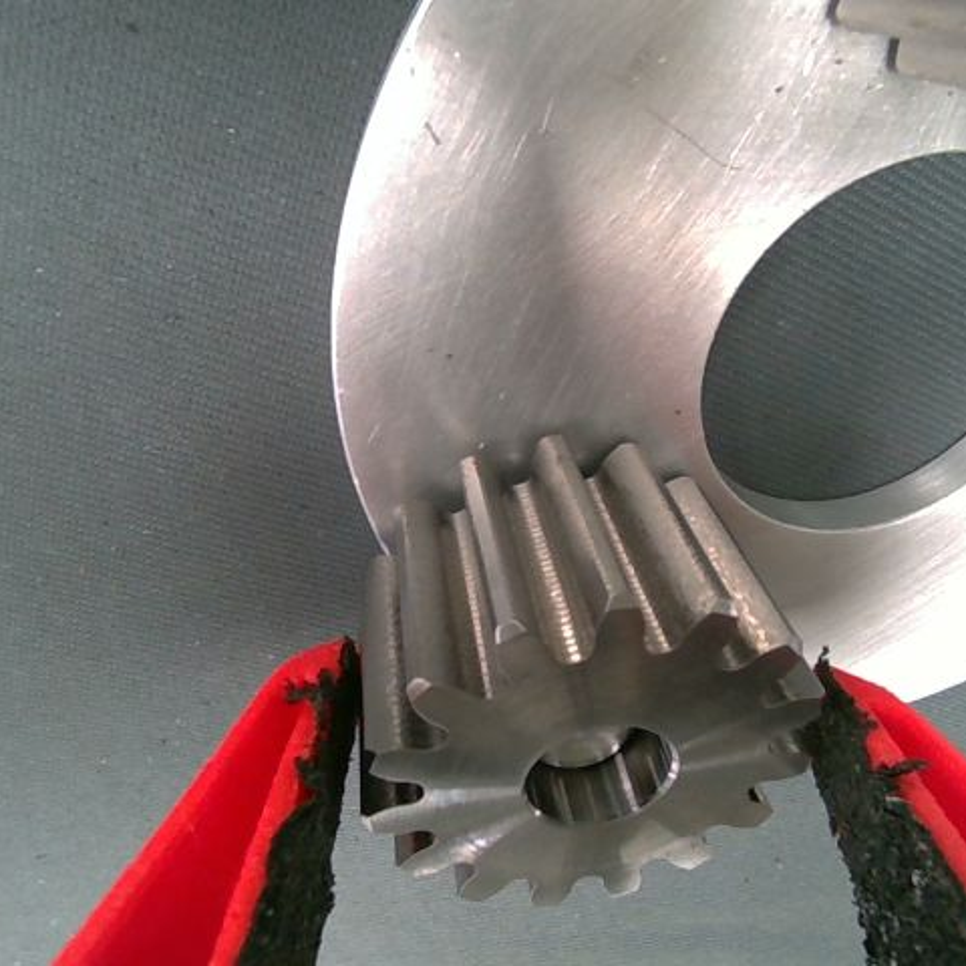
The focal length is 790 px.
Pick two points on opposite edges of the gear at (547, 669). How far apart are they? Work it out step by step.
Physical size ≈ 4.7 cm
Edges: (365, 672), (808, 666)
Apparent size = √((808 − 365)² + (672 − 666)²) = 443 px
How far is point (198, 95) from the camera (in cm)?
8.0
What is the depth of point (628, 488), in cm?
9.3
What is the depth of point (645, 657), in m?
0.075
